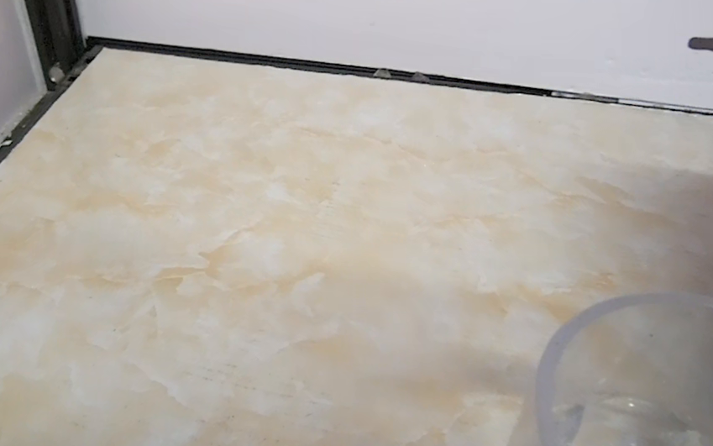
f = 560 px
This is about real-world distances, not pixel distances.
Input: Kindly provide the distance between the spot at x=1, y=115 and the spot at x=128, y=286. Round it.
Output: It's about 9 inches.
Input: Has the spot at x=1, y=115 got more than 40 inches of space between it and the camera? Answer yes or no.
Output: No.
Input: Is the spot at x=128, y=286 at less than 13 inches from the camera? Answer yes or no.
Output: Yes.
Input: Of the spot at x=173, y=129 and the spot at x=506, y=332, which has the smaller depth?
Output: the spot at x=506, y=332
Input: Which is farther out, the spot at x=73, y=63 or the spot at x=3, y=41?
Output: The spot at x=73, y=63 is more distant.
Input: What's the camera depth reading for the spot at x=195, y=233? Round it.
Output: Estimated at 11 inches.
Input: What's the 3D distance the spot at x=195, y=233 to the spot at x=3, y=41? Round it.
Output: My estimate is 9 inches.
